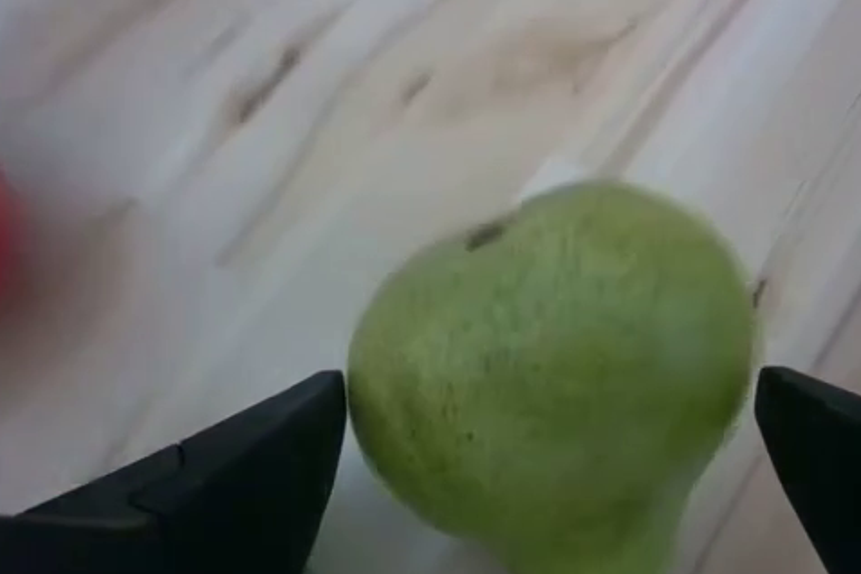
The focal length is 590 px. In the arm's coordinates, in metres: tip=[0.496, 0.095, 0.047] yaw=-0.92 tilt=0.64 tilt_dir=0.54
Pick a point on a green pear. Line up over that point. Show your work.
Green pear: at (551, 388)
Spot straight below the gripper: (552, 396)
Error right in the picture ~ -0.003 m
Error up in the picture ~ 0.000 m
Picture right, in the arm's axes = (cos(yaw), sin(yaw)) = (cos(-0.92), sin(-0.92)) = (0.606, -0.796)
Picture up, in the arm's axes = (-sin(yaw), cos(yaw)) = (0.796, 0.606)
Move = error right * picture right + error up * picture up = -0.003 * (0.606, -0.796) + 0.000 * (0.796, 0.606) = (-0.002, 0.002) m
Goal = tip + move = (0.496, 0.095) + (-0.002, 0.002) = (0.494, 0.097) m
Length of the move = sqrt((-0.002)**2 + 0.002**2) = 0.003 m
Lined up before moving (within 0.02 m)? 0.003 < 0.02, so yes
